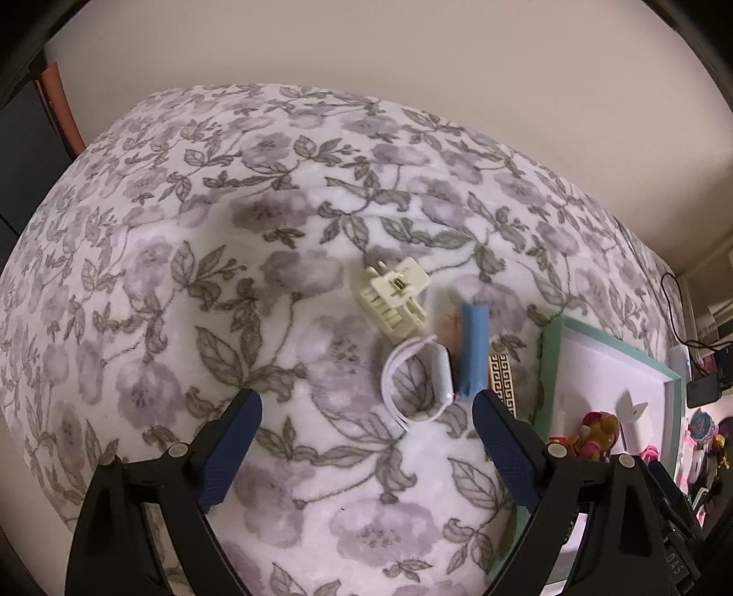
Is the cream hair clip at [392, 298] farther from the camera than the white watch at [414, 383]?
No.
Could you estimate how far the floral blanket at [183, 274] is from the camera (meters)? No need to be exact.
The depth of the floral blanket at [183, 274] is 0.20 m.
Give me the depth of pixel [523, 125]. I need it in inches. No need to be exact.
Relative to the camera, pixel [523, 125] sits at a depth of 12 in.
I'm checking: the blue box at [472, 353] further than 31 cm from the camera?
No.
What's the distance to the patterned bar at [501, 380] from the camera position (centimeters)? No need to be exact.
The patterned bar at [501, 380] appears at a camera distance of 18 cm.
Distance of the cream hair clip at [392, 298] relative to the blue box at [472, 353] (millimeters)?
The 3D distance between the blue box at [472, 353] and the cream hair clip at [392, 298] comes to 61 mm.
